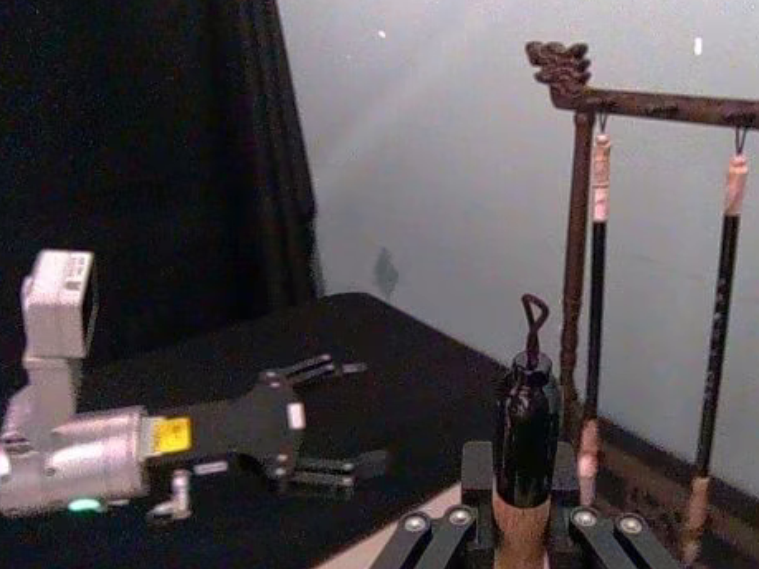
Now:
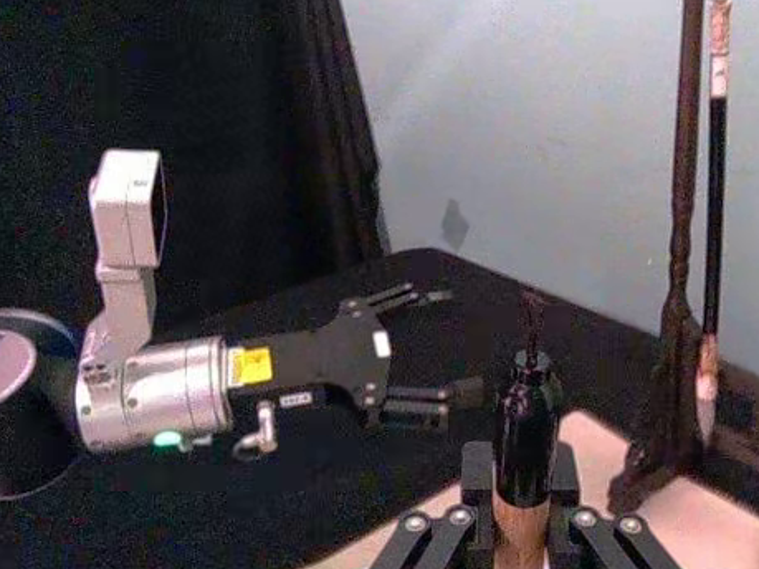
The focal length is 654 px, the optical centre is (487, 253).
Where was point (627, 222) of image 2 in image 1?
[541, 290]
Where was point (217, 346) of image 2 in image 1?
[138, 416]
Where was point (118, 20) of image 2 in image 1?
[60, 59]
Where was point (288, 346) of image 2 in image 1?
[207, 416]
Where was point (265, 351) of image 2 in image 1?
[184, 421]
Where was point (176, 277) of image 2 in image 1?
[104, 311]
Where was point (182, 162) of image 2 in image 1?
[118, 200]
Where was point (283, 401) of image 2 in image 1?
[199, 469]
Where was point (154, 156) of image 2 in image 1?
[86, 257]
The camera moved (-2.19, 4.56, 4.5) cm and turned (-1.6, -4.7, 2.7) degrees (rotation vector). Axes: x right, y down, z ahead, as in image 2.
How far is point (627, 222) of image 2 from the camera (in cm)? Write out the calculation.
In image 1: (541, 290)
Lens distortion: small
Without the rotation = (541, 290) rotated by (1.6, 4.7, -2.7) degrees = (597, 268)
Disparity in y = 268 - 222 = 46 px
Pixels from centre = 268 - 253 = 15 px
Depth = (focal length * move down - pixels from centre * move ahead) / disparity = (654 * 4.56 - 15 * 4.5) / 46 = (2982.24 - 67.5) / 46 = 2914.74 / 46 = 63.4 cm
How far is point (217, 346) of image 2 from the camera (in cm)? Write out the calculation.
In image 1: (138, 416)
Lens distortion: small
Without the rotation = (138, 416) rotated by (1.6, 4.7, -2.7) degrees = (213, 405)
Disparity in y = 405 - 346 = 59 px
Pixels from centre = 405 - 253 = 152 px
Depth = (focal length * move down - pixels from centre * move ahead) / disparity = (654 * 4.56 - 152 * 4.5) / 59 = (2982.24 - 684) / 59 = 2298.24 / 59 = 39.0 cm
